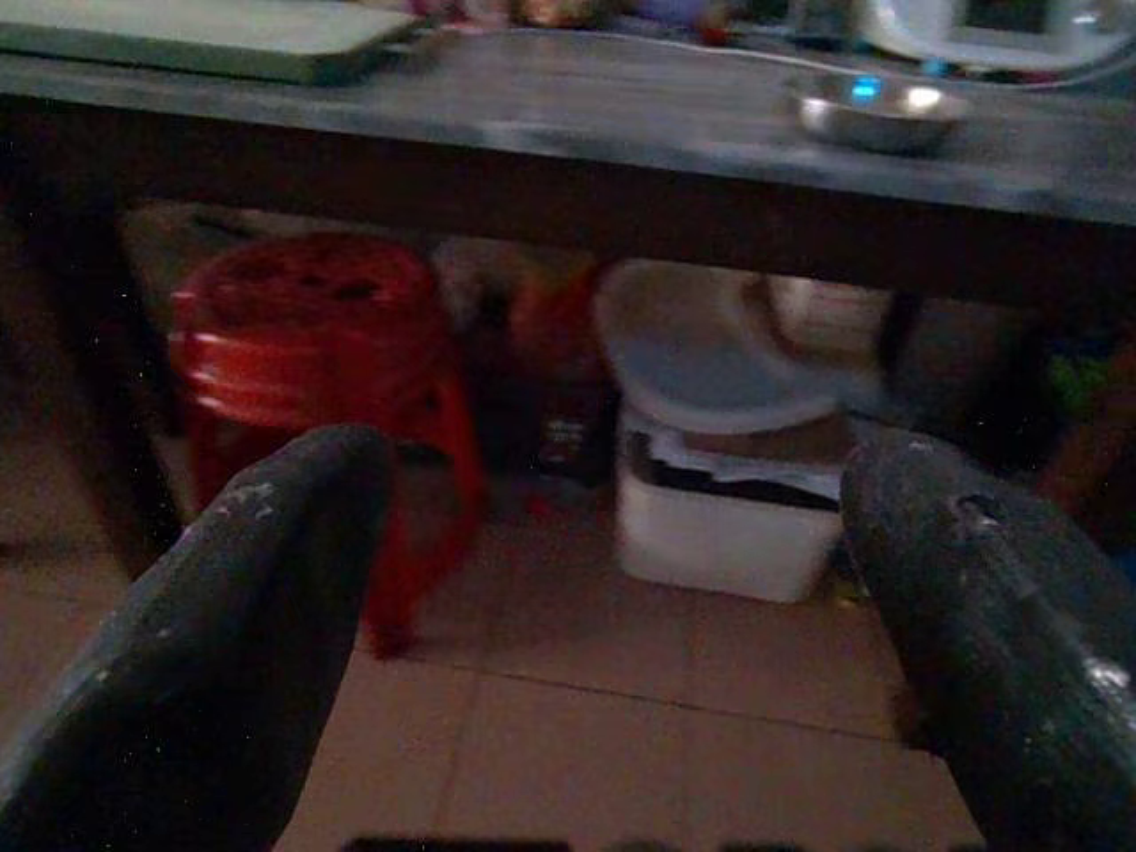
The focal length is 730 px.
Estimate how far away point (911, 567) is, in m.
0.08
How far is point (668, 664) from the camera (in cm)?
94.9
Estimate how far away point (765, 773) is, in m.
0.85
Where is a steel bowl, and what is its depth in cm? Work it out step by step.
Pixel: (890, 125)
Edges: (794, 100), (955, 125)
Span in pixels = √((955 - 794)² + (125 - 100)²) = 163 px
Real span ≈ 10.7 cm
Distance from the camera = focal length · real span / span in pixels = 730 · 10.7 / 163 = 47.9 cm
